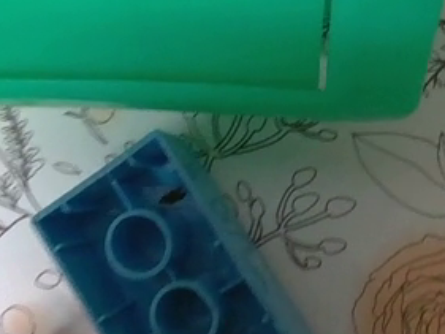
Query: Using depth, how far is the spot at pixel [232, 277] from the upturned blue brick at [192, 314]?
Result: 1.1 centimeters
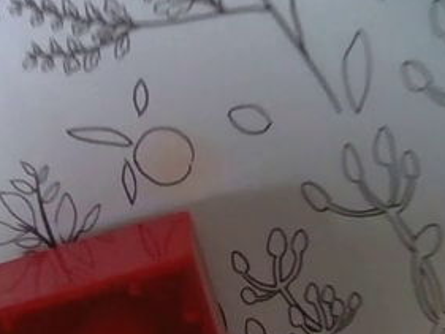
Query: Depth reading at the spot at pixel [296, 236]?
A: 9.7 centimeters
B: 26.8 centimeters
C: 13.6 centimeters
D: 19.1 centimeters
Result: A
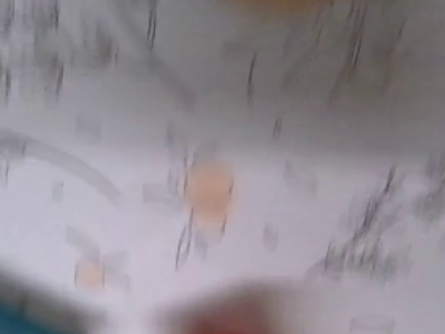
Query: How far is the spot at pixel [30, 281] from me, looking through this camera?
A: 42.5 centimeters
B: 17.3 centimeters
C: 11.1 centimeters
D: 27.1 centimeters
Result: B
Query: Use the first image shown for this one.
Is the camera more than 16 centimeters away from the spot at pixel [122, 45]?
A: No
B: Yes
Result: A
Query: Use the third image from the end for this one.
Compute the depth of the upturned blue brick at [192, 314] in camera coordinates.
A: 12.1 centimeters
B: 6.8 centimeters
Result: A
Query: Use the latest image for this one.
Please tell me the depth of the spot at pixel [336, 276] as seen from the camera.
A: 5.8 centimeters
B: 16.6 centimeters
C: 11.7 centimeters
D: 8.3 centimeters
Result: B
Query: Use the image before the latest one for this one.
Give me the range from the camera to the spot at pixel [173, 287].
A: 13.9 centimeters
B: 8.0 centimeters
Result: B
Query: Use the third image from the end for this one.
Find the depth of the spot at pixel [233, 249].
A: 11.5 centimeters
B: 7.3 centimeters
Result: A
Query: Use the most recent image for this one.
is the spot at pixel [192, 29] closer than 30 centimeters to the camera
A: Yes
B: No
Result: A
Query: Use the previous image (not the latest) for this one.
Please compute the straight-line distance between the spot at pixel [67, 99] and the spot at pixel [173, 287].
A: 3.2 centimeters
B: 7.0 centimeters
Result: A
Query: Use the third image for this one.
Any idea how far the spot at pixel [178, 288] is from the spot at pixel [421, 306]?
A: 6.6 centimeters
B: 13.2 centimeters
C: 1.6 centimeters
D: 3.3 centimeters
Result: A
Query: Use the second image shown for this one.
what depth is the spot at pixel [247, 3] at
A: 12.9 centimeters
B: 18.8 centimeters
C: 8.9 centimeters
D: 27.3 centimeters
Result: C
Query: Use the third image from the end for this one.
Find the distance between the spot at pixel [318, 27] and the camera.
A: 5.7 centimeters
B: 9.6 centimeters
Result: B
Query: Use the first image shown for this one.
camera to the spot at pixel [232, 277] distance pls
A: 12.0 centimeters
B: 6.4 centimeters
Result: A
